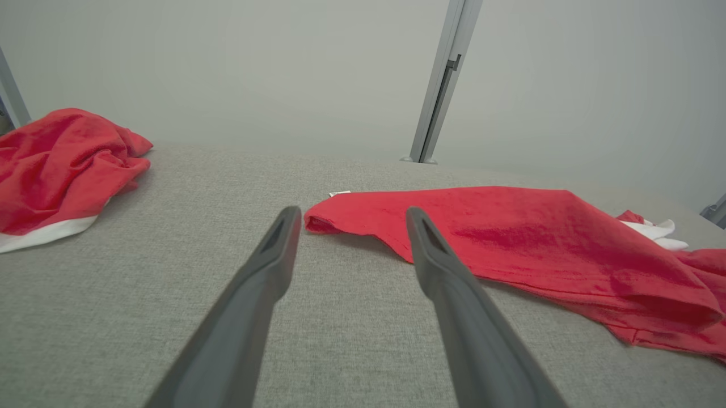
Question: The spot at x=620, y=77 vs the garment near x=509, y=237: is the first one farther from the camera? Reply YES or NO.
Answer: YES

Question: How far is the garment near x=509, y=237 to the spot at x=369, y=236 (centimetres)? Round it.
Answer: roughly 13 cm

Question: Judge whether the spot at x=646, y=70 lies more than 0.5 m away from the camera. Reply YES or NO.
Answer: YES

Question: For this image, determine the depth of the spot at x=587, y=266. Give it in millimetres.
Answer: roughly 228 mm

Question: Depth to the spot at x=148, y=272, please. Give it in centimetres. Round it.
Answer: roughly 21 cm

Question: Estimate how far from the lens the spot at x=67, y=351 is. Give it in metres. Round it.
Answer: roughly 0.16 m

